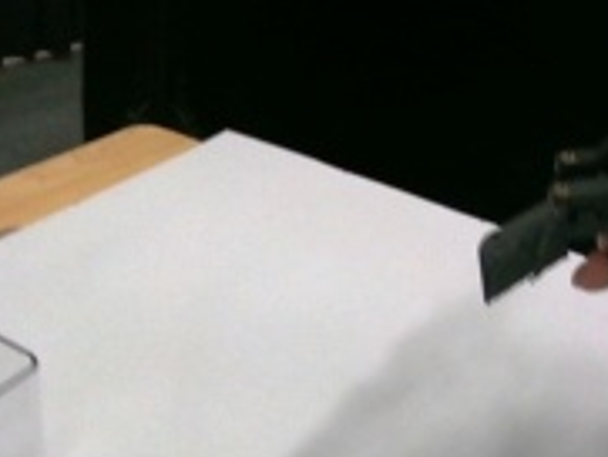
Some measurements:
The photo places the spot at pixel x=381, y=126 at a depth of 125.1 centimetres.
Straight-line distance, the spot at pixel x=99, y=344 to the spot at pixel x=381, y=126: 91.3 centimetres.
The depth of the spot at pixel x=186, y=126 exceeds that of the spot at pixel x=15, y=404 by 136.0 centimetres.
The spot at pixel x=99, y=344 lies at roughly 40.3 centimetres from the camera.
The depth of the spot at pixel x=445, y=176 is 119.6 centimetres.
The spot at pixel x=367, y=330 appears at a camera distance of 45.2 centimetres.
Measured point to point, the spot at pixel x=15, y=404 and the spot at pixel x=367, y=330 are 24.7 centimetres apart.
